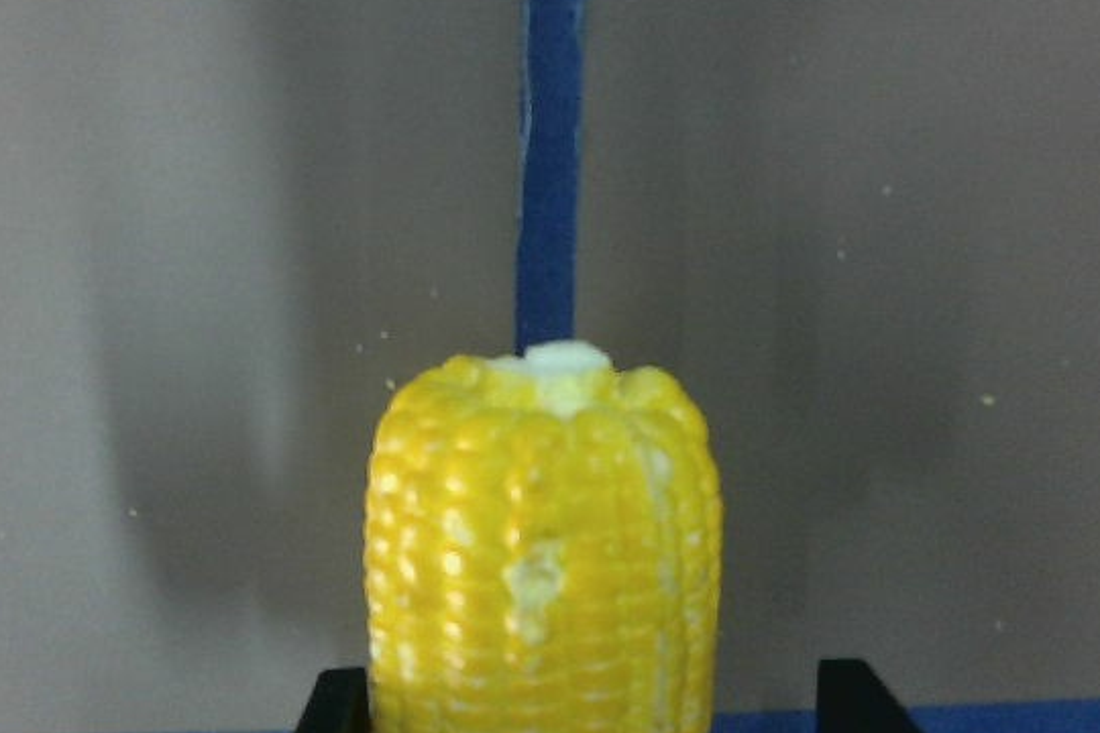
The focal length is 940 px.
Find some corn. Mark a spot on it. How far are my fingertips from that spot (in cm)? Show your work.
Where the fingertips would meet: at (590, 702), depth ≈ 16.0 cm
Corn: at (544, 512), depth ≈ 11.7 cm
Ahead = object depth - fingertip depth = 11.7 - 16.0 = -4.3 cm
Right of the fingertips ≈ -0.9 cm
Down from the fingertips ≈ -3.9 cm
Total distance = √(ahead² + right² + down²) = √((-4.3)² + (-0.9)² + (-3.9)²) = 5.9 cm
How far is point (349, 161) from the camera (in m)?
0.15
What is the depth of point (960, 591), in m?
0.18
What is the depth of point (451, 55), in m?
0.15
